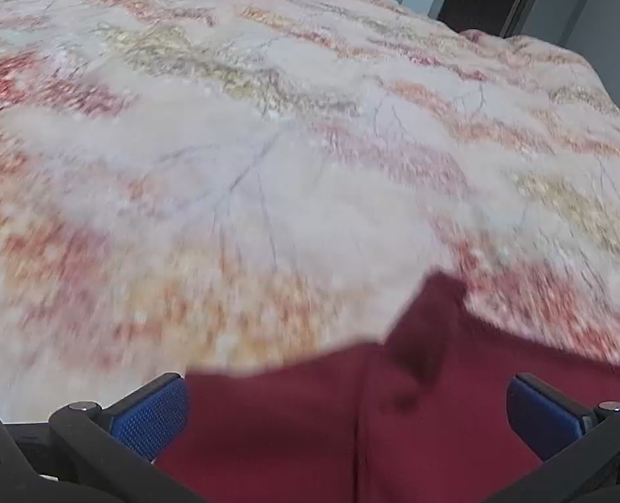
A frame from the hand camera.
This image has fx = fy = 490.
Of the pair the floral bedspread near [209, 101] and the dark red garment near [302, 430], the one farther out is the floral bedspread.
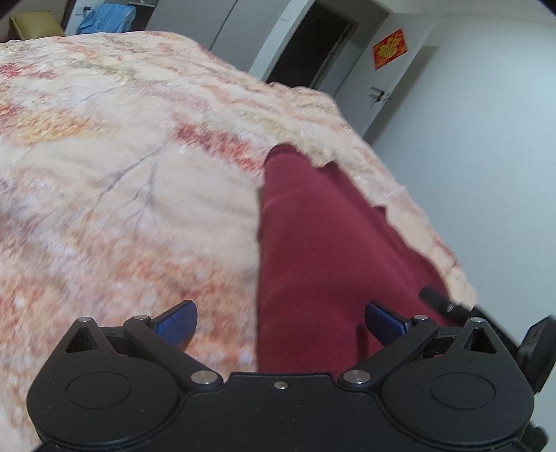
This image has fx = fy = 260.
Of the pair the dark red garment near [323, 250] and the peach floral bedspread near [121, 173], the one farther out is the peach floral bedspread.
